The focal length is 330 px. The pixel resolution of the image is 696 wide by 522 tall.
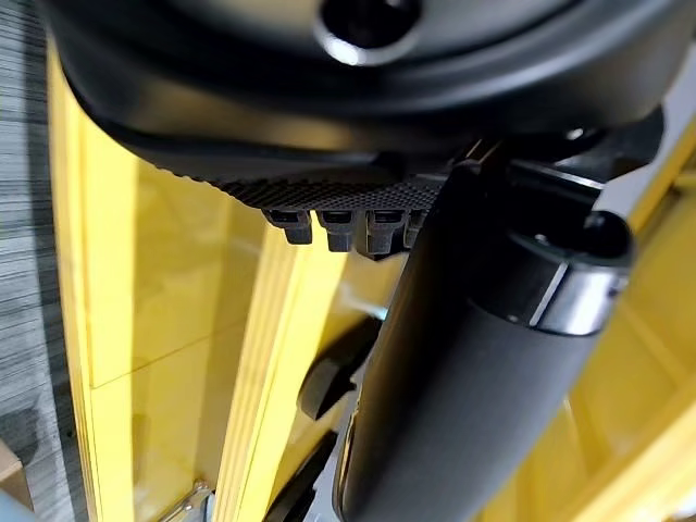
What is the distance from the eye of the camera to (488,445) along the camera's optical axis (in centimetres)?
6.6

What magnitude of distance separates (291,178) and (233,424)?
0.462 meters

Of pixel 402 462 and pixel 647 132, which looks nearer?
pixel 647 132

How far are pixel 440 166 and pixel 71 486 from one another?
42.97 inches

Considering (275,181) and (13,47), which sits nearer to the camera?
(275,181)

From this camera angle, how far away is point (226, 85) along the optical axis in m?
0.047

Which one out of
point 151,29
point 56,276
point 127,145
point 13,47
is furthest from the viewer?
point 56,276

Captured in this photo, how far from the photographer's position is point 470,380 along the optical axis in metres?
0.063

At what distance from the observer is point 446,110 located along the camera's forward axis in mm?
49

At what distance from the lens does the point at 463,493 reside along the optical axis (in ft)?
0.244

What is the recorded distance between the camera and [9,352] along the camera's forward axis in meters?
0.592

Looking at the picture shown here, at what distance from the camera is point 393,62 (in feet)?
0.147

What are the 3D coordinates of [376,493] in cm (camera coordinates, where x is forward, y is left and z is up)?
(8.3, -0.3, -5.5)

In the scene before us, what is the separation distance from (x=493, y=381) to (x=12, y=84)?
762 mm

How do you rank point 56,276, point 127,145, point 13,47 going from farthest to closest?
point 56,276 → point 13,47 → point 127,145

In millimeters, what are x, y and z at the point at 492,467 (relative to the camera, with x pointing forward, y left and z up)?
(70, -27, -41)

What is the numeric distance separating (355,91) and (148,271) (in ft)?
2.243

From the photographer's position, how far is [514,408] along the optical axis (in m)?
0.062

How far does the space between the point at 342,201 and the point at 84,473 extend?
2.837 feet

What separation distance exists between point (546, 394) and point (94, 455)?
0.839 m

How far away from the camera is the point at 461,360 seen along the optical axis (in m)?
0.062

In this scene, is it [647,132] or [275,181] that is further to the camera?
[275,181]

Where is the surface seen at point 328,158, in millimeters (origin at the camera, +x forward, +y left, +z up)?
(60, 6, 21)
